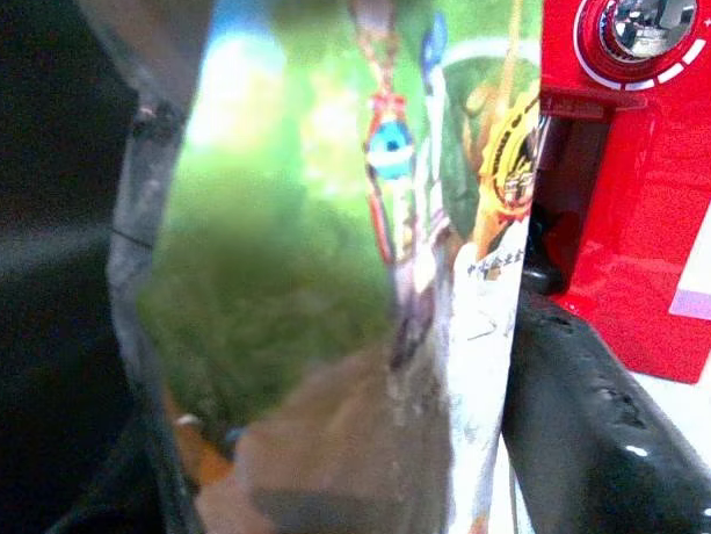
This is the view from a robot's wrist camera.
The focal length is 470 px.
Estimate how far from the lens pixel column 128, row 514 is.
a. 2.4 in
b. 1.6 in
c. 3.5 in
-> a
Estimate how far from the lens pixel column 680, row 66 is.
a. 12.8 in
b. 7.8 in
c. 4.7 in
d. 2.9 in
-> a
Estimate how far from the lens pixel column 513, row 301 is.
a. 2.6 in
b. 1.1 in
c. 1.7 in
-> a
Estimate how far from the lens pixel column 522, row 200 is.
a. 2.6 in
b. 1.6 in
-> a
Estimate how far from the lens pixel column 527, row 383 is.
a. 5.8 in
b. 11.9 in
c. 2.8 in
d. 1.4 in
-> c
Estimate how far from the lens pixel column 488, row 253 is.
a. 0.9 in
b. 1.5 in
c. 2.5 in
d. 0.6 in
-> c
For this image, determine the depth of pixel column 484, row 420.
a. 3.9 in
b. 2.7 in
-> b
